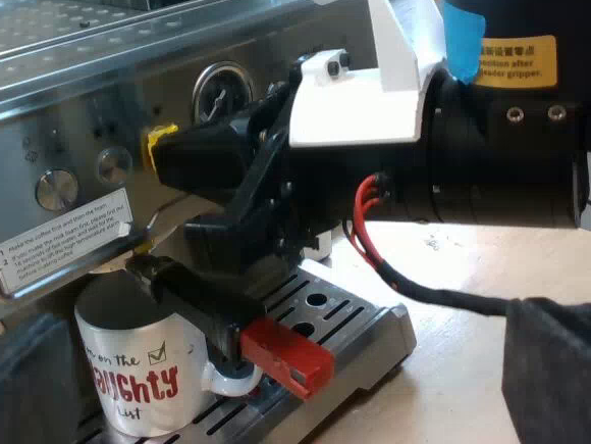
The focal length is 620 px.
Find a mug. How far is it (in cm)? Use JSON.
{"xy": [155, 375], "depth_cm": 40.5}
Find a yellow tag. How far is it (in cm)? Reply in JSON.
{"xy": [520, 61], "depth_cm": 20.4}
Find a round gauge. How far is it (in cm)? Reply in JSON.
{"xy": [222, 87], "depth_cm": 33.8}
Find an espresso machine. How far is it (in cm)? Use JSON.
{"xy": [64, 76], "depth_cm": 27.3}
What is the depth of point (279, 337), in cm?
30.0
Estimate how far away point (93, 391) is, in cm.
46.3
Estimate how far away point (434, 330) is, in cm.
58.3
